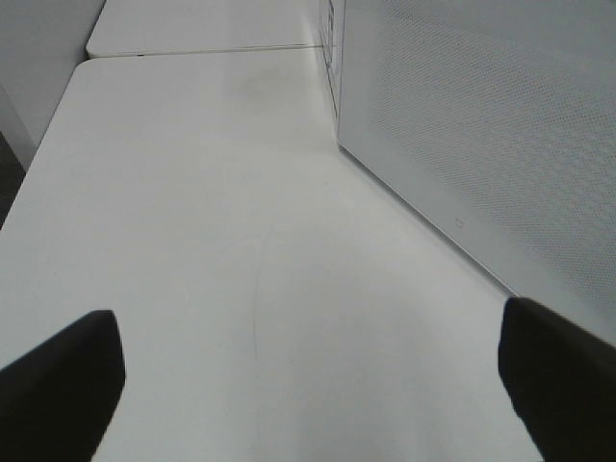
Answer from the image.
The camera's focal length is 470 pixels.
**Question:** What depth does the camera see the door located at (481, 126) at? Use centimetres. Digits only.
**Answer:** 36.4

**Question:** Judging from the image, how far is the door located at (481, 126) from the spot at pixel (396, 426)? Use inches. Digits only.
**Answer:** 9.2

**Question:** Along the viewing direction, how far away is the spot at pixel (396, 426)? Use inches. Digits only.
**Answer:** 14.0

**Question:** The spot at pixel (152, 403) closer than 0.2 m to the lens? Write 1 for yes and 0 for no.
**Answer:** 0

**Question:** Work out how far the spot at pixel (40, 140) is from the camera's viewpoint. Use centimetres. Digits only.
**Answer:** 59.8

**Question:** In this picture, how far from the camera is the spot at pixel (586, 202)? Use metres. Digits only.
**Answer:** 0.316

